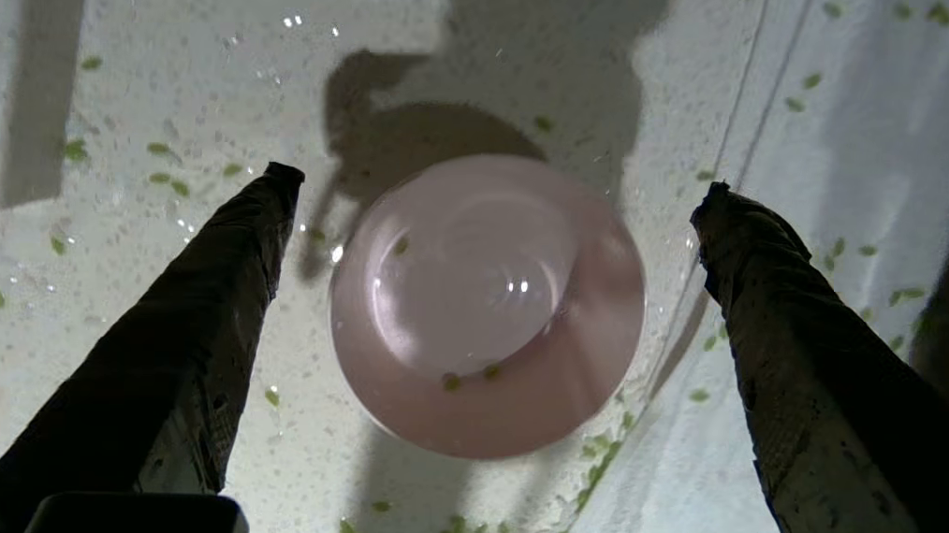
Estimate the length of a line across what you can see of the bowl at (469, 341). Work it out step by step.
Physical span ≈ 12.8 cm
Edges: (418, 444), (555, 171)
Span in pixels = √((555 − 418)² + (444 − 171)²) = 305 px
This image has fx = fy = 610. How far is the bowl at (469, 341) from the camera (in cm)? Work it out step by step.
Depth = focal length × physical span ÷ span in pixels = 610 × 12.8 ÷ 305 = 25.6 cm
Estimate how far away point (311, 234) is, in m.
0.274
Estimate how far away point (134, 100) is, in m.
0.261
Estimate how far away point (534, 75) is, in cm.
26.1
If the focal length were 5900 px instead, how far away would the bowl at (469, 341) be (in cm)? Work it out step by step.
Depth = focal length × physical span ÷ span in pixels = 5900 × 12.8 ÷ 305 = 247.6 cm
